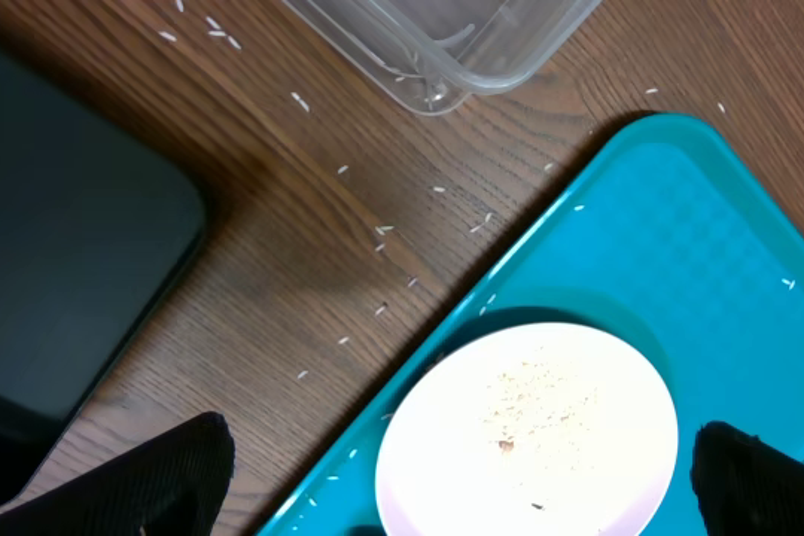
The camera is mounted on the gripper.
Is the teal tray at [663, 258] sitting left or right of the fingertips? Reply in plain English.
To bring the tool in line with the teal tray, nudge it right.
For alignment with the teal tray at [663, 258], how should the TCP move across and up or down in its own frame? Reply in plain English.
Aligning the claw with the teal tray at [663, 258] in the end effector's frame takes 0.121 metres to the right and 0.051 metres down.
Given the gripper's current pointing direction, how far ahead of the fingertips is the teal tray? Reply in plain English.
The approach-axis offset between the TCP and the teal tray is 0.197 metres.
